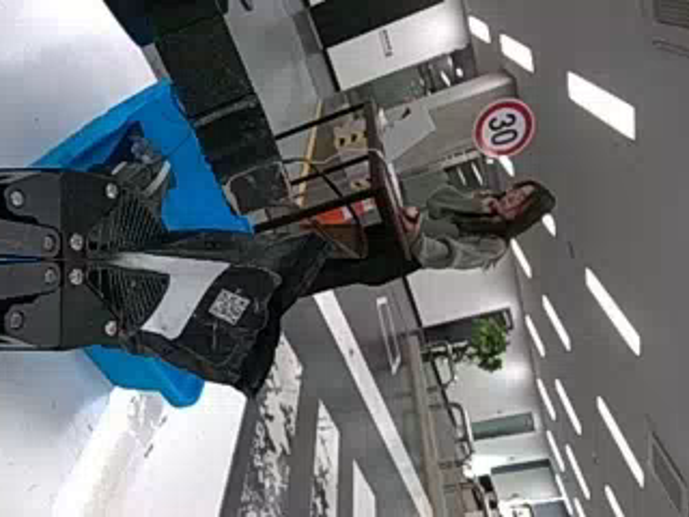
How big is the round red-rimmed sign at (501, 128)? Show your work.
True span ≈ 43.5 cm
Edge pixels: (474, 128), (535, 128)
Span in pixels = 535 - 474 = 61 px
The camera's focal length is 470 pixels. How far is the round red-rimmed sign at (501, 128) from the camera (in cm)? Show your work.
Depth = focal length * true span / span in pixels = 470 * 43.5 / 61 = 335.2 cm
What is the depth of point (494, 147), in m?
3.56
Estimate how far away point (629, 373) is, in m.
4.52
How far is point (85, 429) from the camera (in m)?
0.39
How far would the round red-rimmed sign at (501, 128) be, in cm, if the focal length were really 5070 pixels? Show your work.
Depth = focal length * true span / span in pixels = 5070 * 43.5 / 61 = 3615.5 cm
